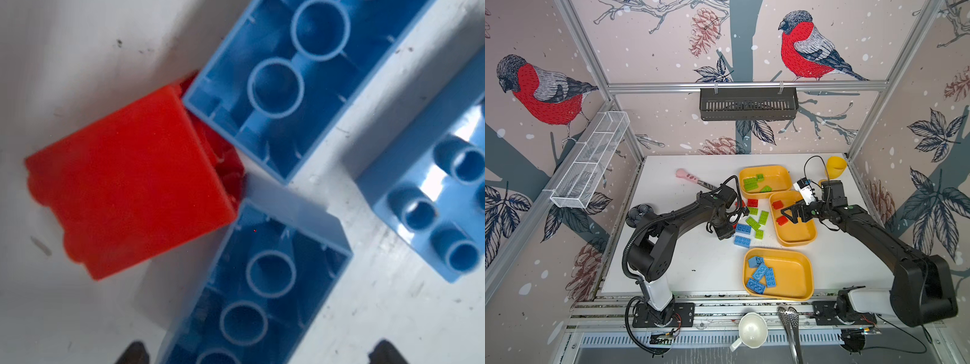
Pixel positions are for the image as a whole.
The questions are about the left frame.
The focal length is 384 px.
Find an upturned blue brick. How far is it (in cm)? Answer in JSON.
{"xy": [248, 320], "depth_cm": 10.6}
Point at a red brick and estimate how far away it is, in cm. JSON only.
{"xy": [129, 187], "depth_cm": 8.6}
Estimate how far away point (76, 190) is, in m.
0.086
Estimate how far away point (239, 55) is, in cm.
9.4
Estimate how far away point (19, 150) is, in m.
0.116
